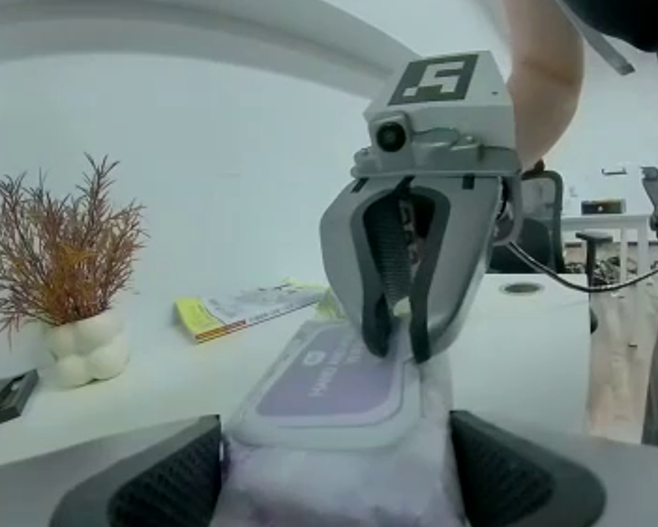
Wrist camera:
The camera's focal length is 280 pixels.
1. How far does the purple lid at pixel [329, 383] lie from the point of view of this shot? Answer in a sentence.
The purple lid at pixel [329, 383] is at a depth of 11.4 cm.
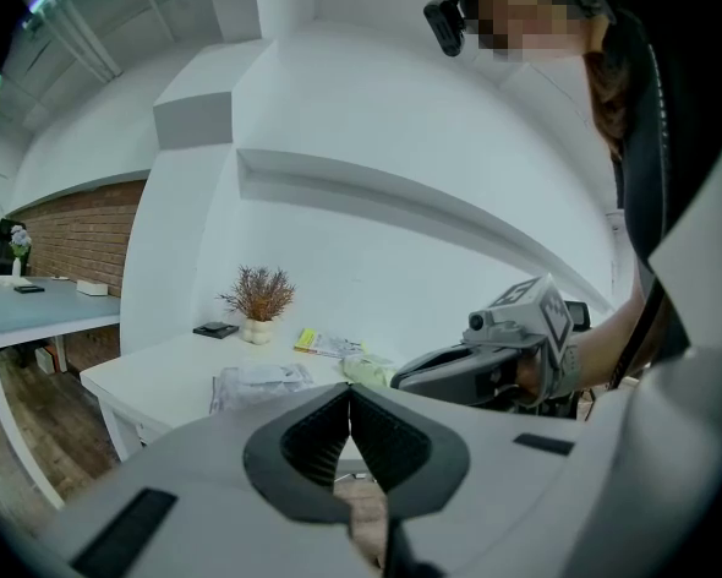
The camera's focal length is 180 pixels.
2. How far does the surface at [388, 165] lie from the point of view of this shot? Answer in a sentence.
The surface at [388, 165] is at a depth of 65.9 cm.
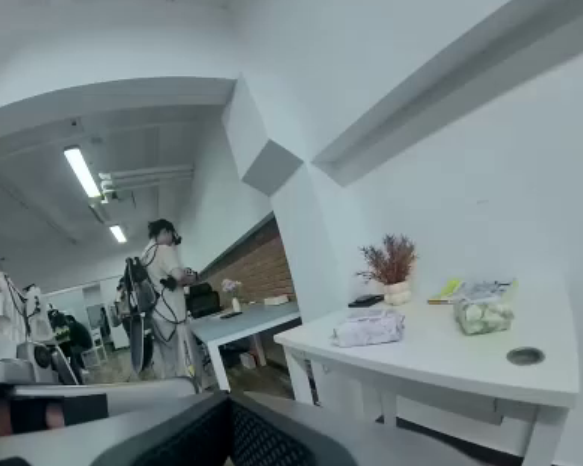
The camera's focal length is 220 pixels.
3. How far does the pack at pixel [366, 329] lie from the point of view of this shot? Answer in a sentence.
The pack at pixel [366, 329] is at a depth of 52.1 cm.
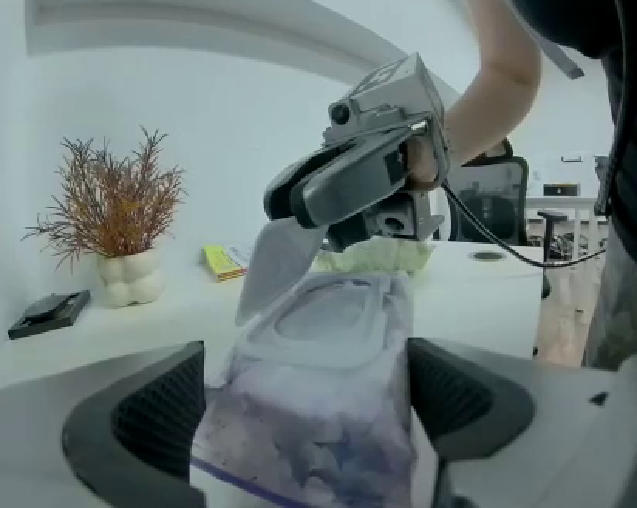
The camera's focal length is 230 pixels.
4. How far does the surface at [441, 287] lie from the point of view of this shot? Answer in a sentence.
The surface at [441, 287] is at a depth of 28.4 cm.
